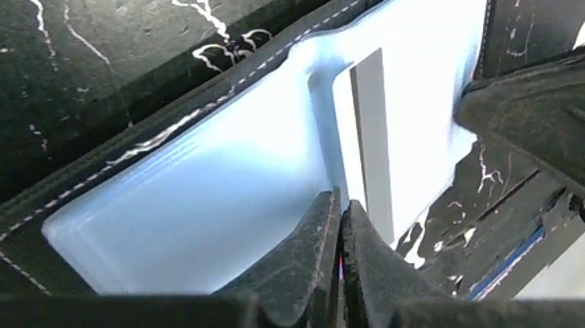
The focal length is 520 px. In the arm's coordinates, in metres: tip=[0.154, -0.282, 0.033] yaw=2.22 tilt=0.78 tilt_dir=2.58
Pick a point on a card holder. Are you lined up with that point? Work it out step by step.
Card holder: pixel (225, 191)
Where the gripper would land if lowered vertically: (318, 189)
Gap right in the image ≈ -0.030 m
Gap up in the image ≈ 0.017 m
Image right, in the arm's axes = (cos(yaw), sin(yaw)) = (cos(2.22), sin(2.22)) = (-0.605, 0.797)
Image up, in the arm's axes = (-sin(yaw), cos(yaw)) = (-0.797, -0.605)
Move = gap right * image right + gap up * image up = -0.030 * (-0.605, 0.797) + 0.017 * (-0.797, -0.605) = (0.005, -0.034) m
New position = tip + move = (0.154, -0.282) + (0.005, -0.034) = (0.159, -0.316) m
Length of the move = sqrt(0.005^2 + (-0.034)^2) = 0.034 m
Lined up (within 0.02 m)? 0.034 >= 0.02, so no
